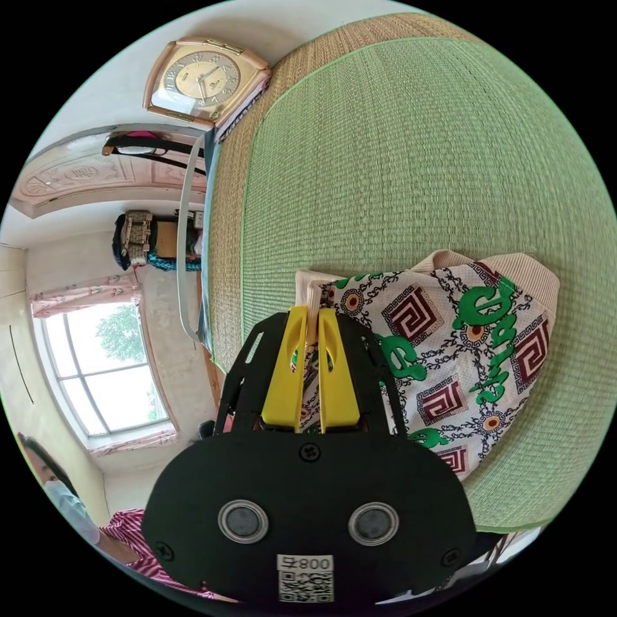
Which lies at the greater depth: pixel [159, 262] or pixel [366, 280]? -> Pixel [159, 262].
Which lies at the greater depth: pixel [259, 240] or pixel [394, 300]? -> Pixel [259, 240].
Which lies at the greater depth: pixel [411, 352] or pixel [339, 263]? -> Pixel [339, 263].
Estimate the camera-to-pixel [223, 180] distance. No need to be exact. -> 35 cm.
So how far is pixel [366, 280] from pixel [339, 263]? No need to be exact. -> 4 cm.
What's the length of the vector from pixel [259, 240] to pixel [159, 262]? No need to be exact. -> 170 cm.
